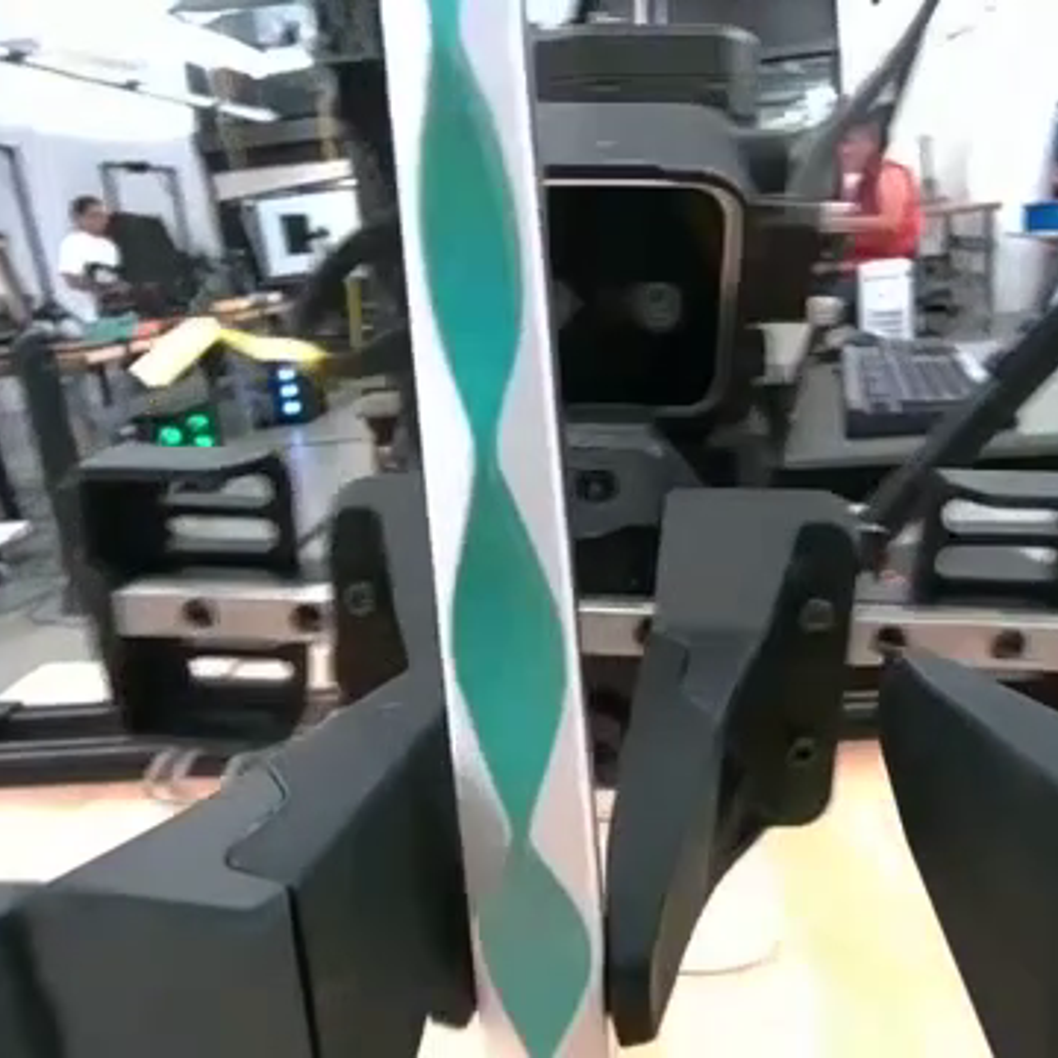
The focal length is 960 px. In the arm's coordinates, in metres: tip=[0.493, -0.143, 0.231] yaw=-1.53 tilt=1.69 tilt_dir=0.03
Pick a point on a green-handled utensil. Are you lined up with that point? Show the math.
Green-handled utensil: pixel (495, 589)
Where the gripper would land if lowered straight down: (698, 774)
Gap right in the image ≈ -0.016 m
Gap up in the image ≈ -0.029 m (measured in the arm's xy plane; from this camera angle, the point appears above the landing spot)
Image right, in the arm's axes = (cos(yaw), sin(yaw)) = (cos(-1.53), sin(-1.53)) = (0.041, -0.999)
Image up, in the arm's axes = (-sin(yaw), cos(yaw)) = (0.999, 0.041)
Move = gap right · image right + gap up · image up = -0.016 · (0.041, -0.999) + (-0.029) · (0.999, 0.041) = (-0.030, 0.015) m
Target = tip + move = (0.493, -0.143) + (-0.030, 0.015) = (0.463, -0.128) m
Distance to move = √((-0.030)² + 0.015²) = 0.034 m
Lined up (within 0.02 m)? 0.034 ≥ 0.02, so no
